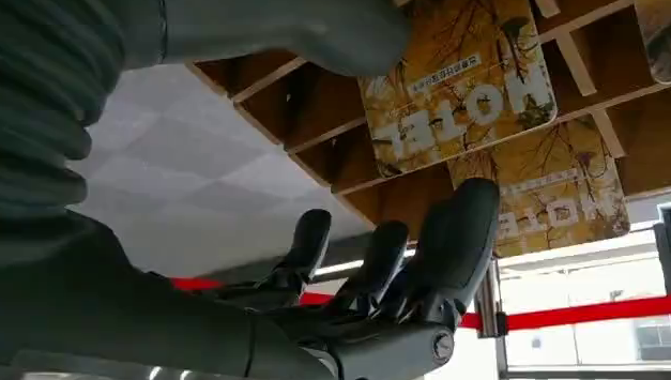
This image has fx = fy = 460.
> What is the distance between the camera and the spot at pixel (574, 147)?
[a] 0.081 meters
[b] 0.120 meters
[b] 0.120 meters
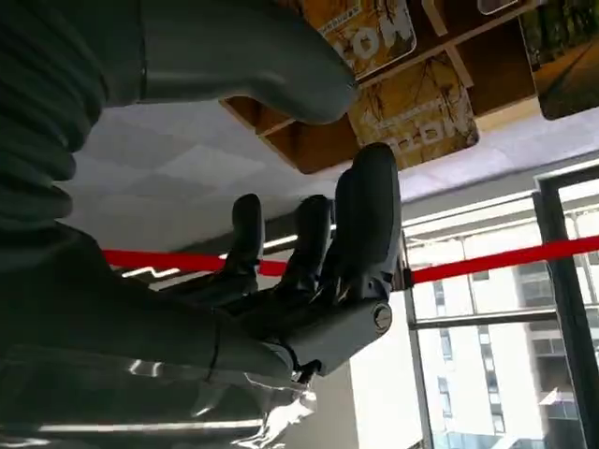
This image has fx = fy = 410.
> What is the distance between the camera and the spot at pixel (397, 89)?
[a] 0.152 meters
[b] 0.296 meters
[a] 0.152 meters
